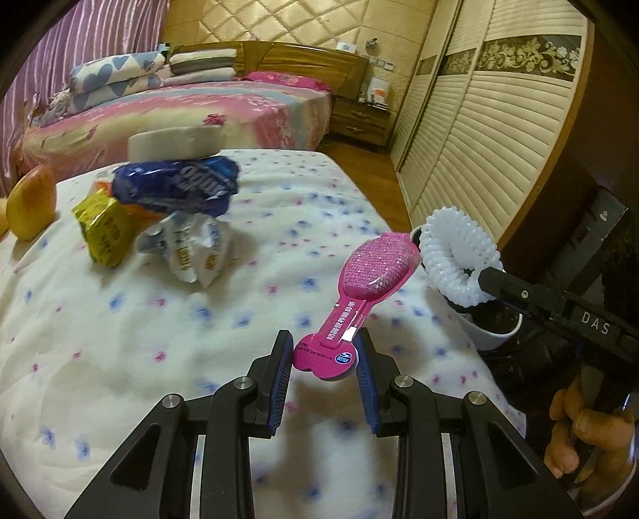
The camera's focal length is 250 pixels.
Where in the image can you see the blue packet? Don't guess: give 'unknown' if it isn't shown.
column 176, row 186
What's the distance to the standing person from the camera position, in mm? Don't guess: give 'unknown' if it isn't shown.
unknown
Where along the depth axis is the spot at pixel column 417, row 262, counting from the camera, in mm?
140 mm
